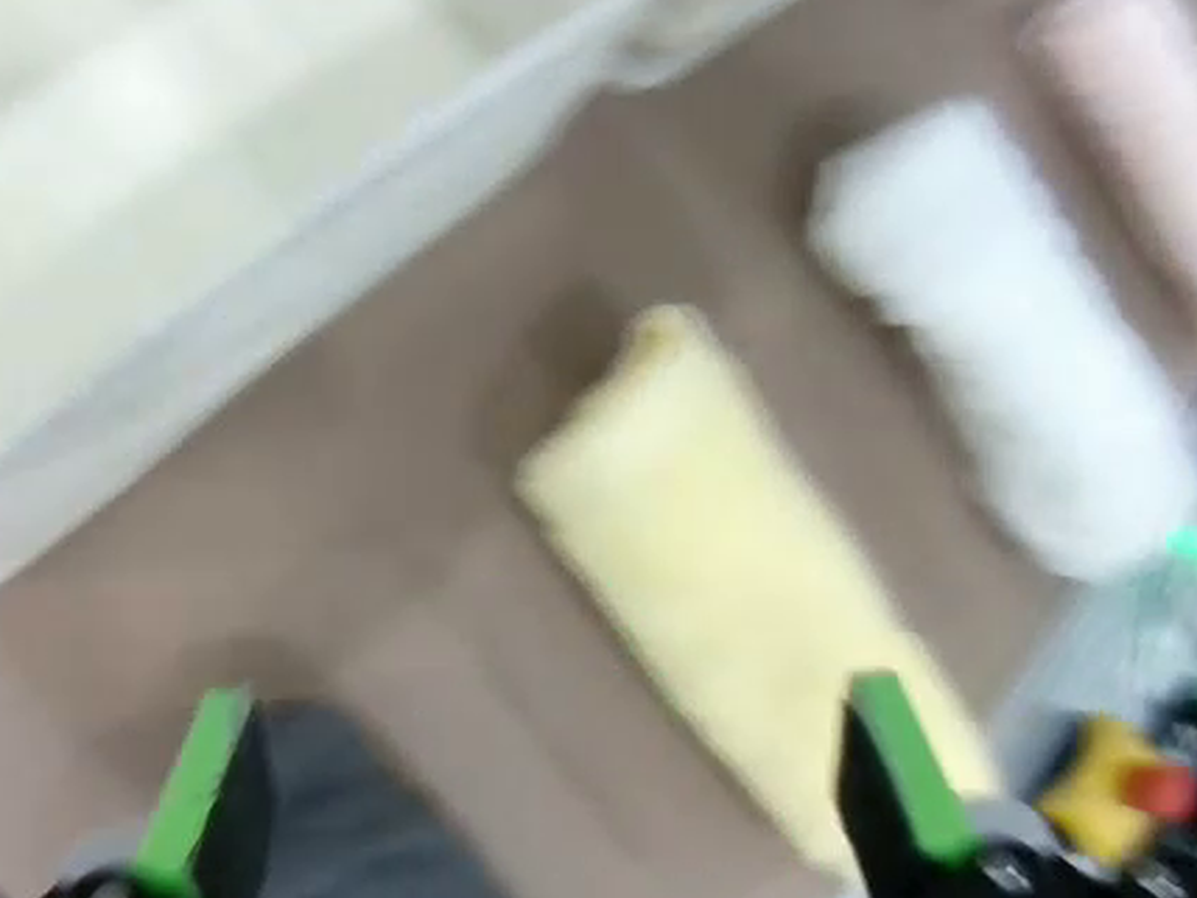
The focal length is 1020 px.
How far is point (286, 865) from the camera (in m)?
0.256
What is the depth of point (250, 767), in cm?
12.5
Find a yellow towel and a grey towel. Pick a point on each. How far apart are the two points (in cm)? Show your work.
Yellow towel: at (736, 577), depth ≈ 31.2 cm
Grey towel: at (401, 885), depth ≈ 26.5 cm
Gap across the image ≈ 13.0 cm
Depth gap = 31.2 - 26.5 = 4.7 cm
Distance = sqrt(gap across the image^2 + depth gap^2) = sqrt(13.0^2 + 4.7^2) = 13.8 cm
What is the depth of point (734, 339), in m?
0.401
